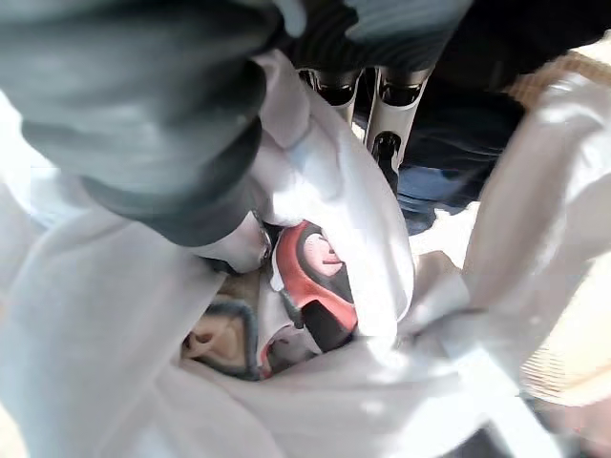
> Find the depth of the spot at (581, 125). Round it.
13 cm.
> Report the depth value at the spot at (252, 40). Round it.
4 cm.
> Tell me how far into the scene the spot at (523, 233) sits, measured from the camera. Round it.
13 cm.
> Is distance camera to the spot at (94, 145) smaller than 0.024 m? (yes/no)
No.
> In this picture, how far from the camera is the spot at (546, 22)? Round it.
17 cm.
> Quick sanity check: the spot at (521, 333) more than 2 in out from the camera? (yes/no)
Yes.
